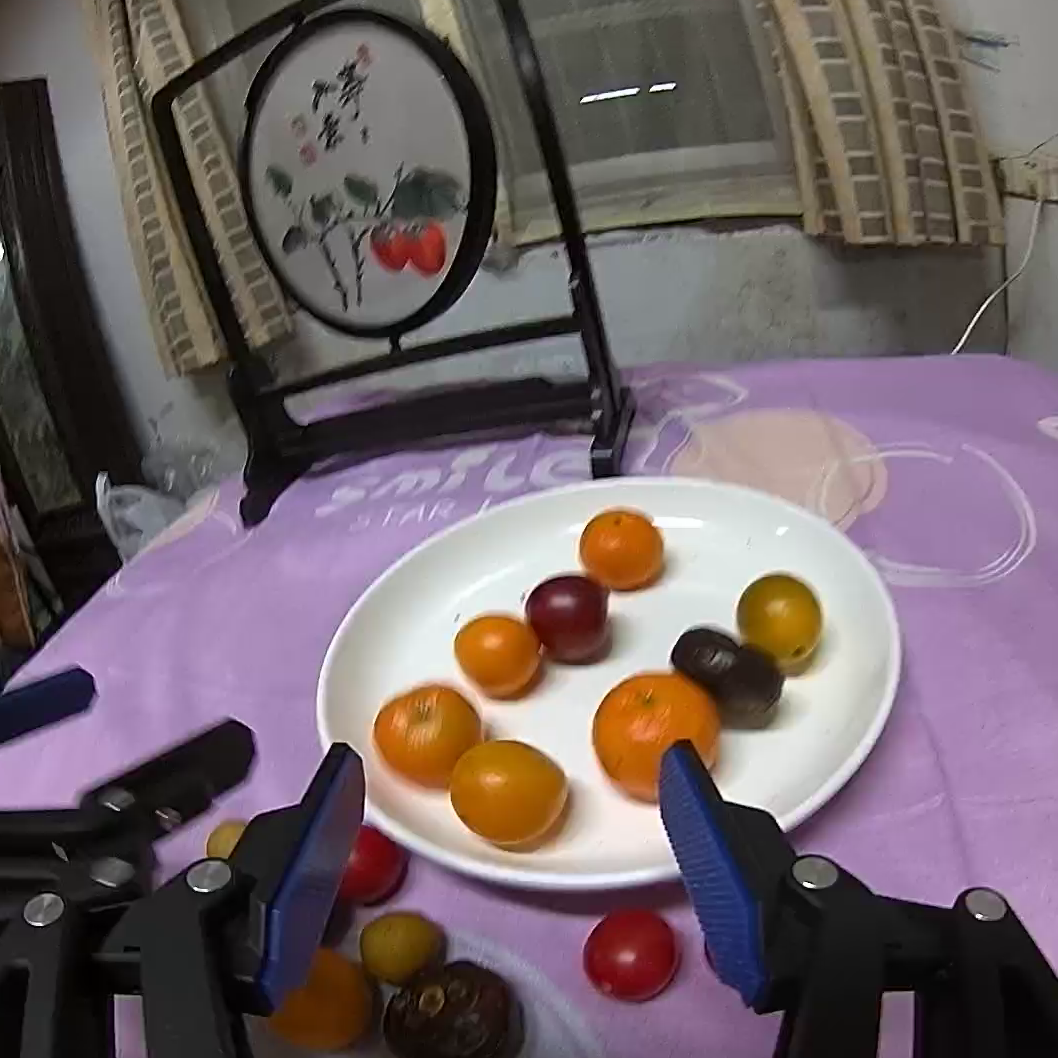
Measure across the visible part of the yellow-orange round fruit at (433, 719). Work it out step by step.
Actual size ≈ 4.0 cm
Endpoints: (395, 770), (456, 690)
Apparent size = sqrt((456 - 395)^2 + (770 - 690)^2) = 101 px
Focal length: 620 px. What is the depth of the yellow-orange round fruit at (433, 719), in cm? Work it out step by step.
Distance from the camera = focal length * actual size / apparent size = 620 * 4.0 / 101 = 24.6 cm
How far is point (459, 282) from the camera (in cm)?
40.9
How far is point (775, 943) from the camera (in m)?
0.066
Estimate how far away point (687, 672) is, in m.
0.220
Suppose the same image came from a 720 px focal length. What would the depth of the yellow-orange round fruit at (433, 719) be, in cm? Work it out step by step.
Distance from the camera = focal length * actual size / apparent size = 720 * 4.0 / 101 = 28.5 cm
